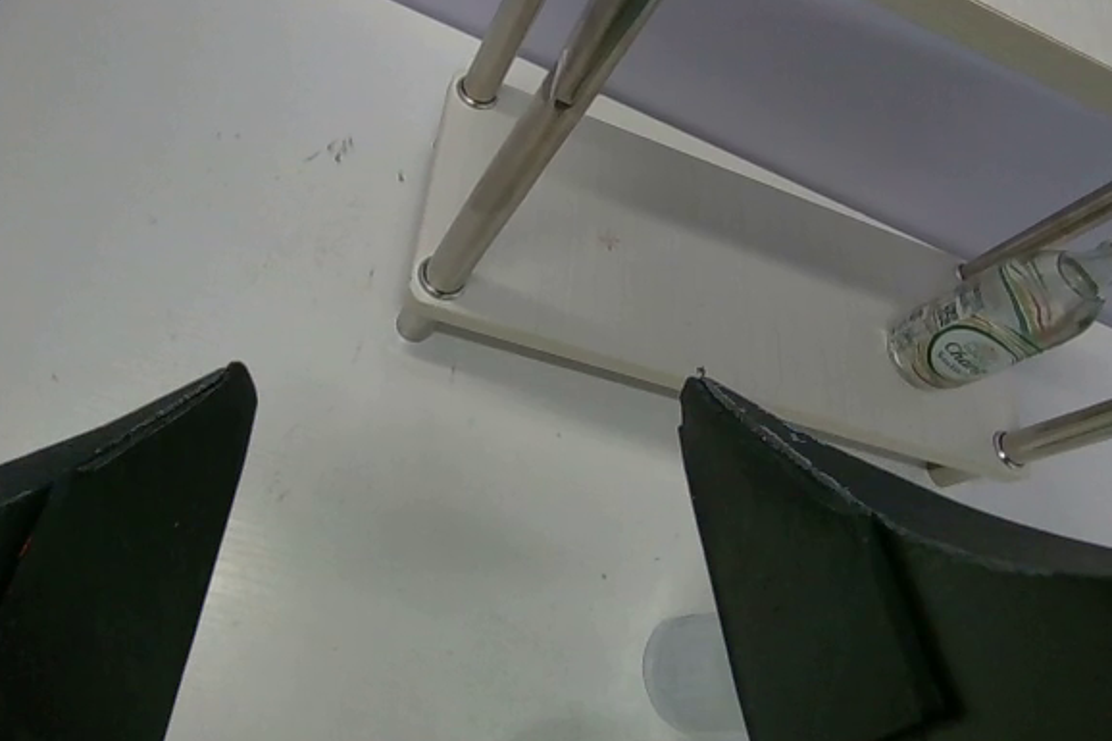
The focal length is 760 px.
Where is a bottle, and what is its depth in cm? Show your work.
Location: (1020, 306)
Endpoints: (987, 269), (1026, 357)
Size in the image = √((1026 − 987)² + (357 − 269)²) = 96 px
Physical size ≈ 6.3 cm
Depth = focal length × physical size ÷ size in the image = 760 × 6.3 ÷ 96 = 49.9 cm
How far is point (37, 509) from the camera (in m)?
0.08
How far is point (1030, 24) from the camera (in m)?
0.25
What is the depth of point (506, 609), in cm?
44.8
